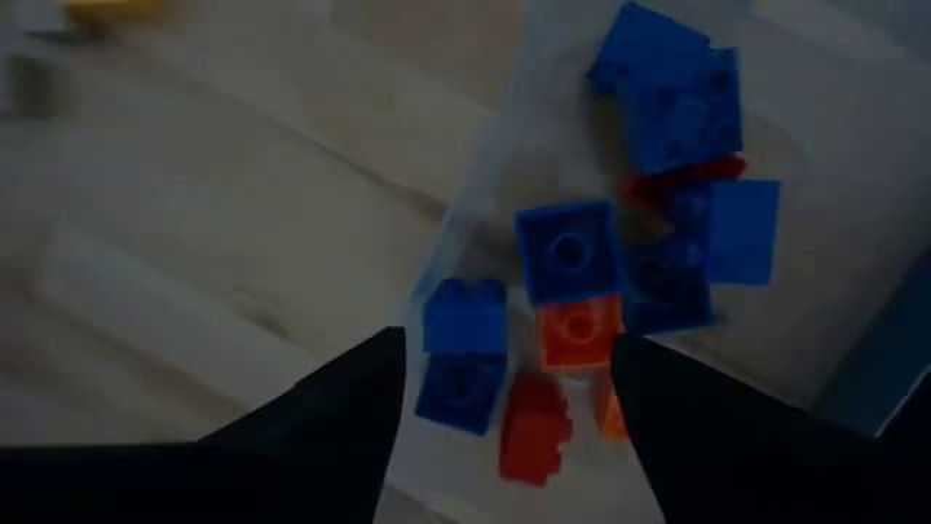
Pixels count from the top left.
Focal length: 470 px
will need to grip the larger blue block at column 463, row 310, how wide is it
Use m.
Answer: 0.032
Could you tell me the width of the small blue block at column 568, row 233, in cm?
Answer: 3.3
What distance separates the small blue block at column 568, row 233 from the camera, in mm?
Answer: 159
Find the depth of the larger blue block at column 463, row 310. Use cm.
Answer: 17.8
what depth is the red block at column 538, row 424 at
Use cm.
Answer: 18.2
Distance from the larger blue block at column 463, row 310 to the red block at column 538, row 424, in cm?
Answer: 5.3
